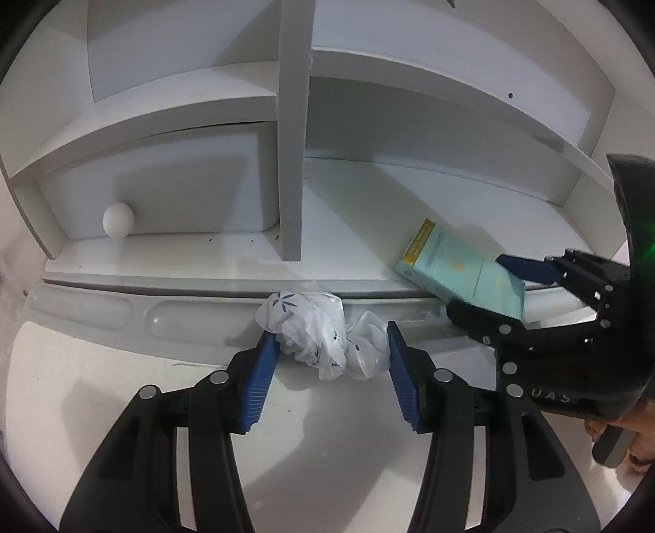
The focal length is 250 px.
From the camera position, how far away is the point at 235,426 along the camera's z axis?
6.2 centimetres
